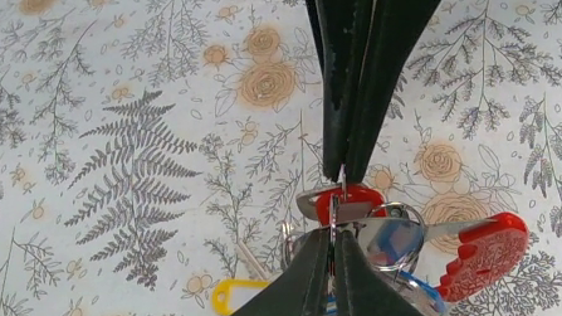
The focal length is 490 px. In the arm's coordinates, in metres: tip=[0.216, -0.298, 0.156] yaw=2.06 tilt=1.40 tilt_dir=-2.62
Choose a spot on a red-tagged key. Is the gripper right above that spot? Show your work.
Red-tagged key: pixel (493, 247)
Where the gripper would land: (328, 238)
Gap right in the image ≈ 0.052 m
Gap up in the image ≈ 0.006 m
Image right, in the arm's axes = (cos(yaw), sin(yaw)) = (cos(2.06), sin(2.06)) = (-0.470, 0.883)
Image up, in the arm's axes = (-sin(yaw), cos(yaw)) = (-0.883, -0.470)
Move = gap right · image right + gap up · image up = 0.052 · (-0.470, 0.883) + 0.006 · (-0.883, -0.470) = (-0.030, 0.043) m
Goal = tip + move = (0.216, -0.298) + (-0.030, 0.043) = (0.186, -0.255) m
Length of the move = √((-0.030)² + 0.043²) = 0.052 m
Lined up (within 0.02 m)? 0.052 ≥ 0.02, so no
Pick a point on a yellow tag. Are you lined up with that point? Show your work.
Yellow tag: pixel (233, 293)
Where the gripper would land: (328, 238)
Gap right in the image ≈ -0.087 m
Gap up in the image ≈ 0.028 m (measured parallel to the ground, though from here the point appears below the landing spot)
Image right, in the arm's axes = (cos(yaw), sin(yaw)) = (cos(2.06), sin(2.06)) = (-0.470, 0.883)
Image up, in the arm's axes = (-sin(yaw), cos(yaw)) = (-0.883, -0.470)
Move = gap right · image right + gap up · image up = -0.087 · (-0.470, 0.883) + 0.028 · (-0.883, -0.470) = (0.016, -0.090) m
Goal = tip + move = (0.216, -0.298) + (0.016, -0.090) = (0.232, -0.388) m
Length of the move = √(0.016² + (-0.090)²) = 0.091 m
Lined up (within 0.02 m)? 0.091 ≥ 0.02, so no
